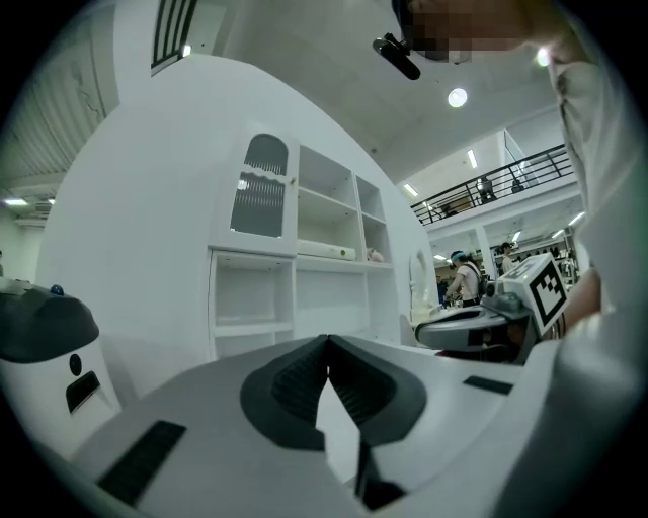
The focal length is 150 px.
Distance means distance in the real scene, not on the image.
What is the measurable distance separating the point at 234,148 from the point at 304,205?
0.42m

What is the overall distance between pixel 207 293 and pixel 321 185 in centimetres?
96.5

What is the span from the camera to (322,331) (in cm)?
82.3

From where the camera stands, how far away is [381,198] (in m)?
1.06

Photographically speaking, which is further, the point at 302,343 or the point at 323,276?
the point at 323,276

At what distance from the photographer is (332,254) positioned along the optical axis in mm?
665

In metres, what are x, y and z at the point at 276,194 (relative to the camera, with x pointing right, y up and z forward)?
(-0.188, 0.256, 0.554)

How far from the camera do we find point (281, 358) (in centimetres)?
7.5

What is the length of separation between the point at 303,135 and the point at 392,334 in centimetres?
167.9

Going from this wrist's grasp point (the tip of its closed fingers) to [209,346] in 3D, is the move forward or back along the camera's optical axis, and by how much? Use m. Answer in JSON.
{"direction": "forward", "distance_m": 0.233}

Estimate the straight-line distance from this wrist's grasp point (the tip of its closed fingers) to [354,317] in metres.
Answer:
0.95

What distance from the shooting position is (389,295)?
952 mm

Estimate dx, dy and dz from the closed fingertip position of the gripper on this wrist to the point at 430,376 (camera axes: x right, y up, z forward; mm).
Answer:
(37, 4, -63)

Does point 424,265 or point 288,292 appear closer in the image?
point 288,292

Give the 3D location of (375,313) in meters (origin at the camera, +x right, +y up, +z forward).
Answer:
(0.354, -0.377, 1.019)

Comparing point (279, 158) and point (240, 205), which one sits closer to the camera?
point (240, 205)

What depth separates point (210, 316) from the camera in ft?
1.20

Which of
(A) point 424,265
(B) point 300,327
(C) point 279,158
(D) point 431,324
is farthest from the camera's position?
(A) point 424,265

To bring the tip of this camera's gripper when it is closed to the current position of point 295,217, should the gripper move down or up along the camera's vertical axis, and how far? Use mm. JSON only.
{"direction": "up", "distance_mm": 223}

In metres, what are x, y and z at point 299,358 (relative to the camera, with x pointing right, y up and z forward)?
(-0.015, -0.056, 0.077)

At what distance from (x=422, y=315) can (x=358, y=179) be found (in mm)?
1389

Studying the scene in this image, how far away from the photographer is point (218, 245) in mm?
402

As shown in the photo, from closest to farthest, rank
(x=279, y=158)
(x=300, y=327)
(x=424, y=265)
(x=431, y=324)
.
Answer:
(x=431, y=324)
(x=279, y=158)
(x=300, y=327)
(x=424, y=265)

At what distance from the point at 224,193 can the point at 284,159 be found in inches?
12.77

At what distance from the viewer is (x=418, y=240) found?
197.9cm

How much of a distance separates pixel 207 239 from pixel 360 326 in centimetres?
99.4

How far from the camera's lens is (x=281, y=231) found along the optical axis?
1.766ft
